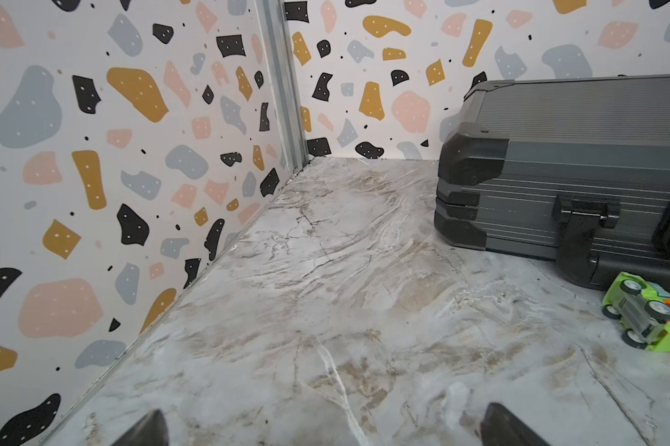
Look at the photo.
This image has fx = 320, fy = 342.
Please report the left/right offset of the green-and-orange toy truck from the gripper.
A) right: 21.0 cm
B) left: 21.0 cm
A)
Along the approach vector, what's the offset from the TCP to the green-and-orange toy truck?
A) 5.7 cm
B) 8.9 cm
B)
